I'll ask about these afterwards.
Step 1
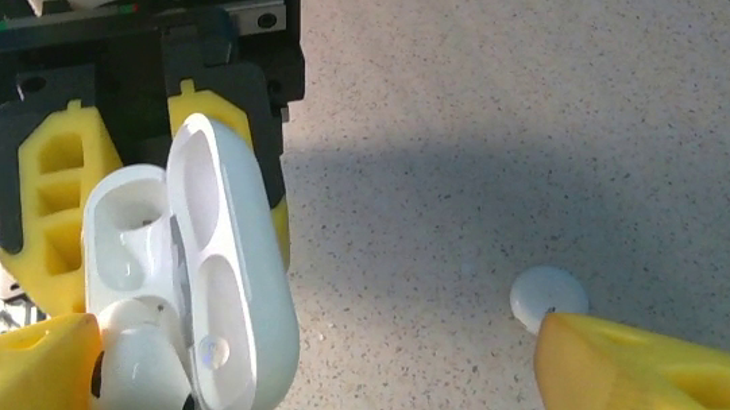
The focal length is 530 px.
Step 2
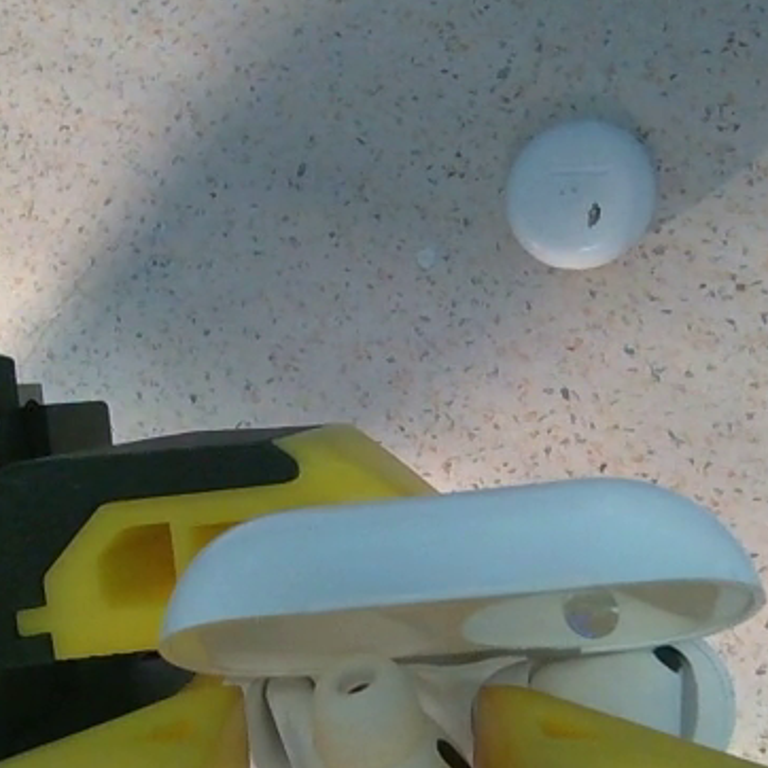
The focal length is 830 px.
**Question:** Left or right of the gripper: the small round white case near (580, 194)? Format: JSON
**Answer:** {"answer": "right"}

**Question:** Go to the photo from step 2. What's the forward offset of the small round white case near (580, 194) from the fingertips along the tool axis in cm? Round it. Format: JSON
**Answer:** {"answer_cm": 21}

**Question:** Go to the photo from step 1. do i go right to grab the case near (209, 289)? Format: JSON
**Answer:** {"answer": false}

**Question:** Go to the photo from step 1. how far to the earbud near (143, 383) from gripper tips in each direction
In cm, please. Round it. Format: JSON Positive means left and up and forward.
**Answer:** {"left_cm": 3, "up_cm": 0, "forward_cm": -1}

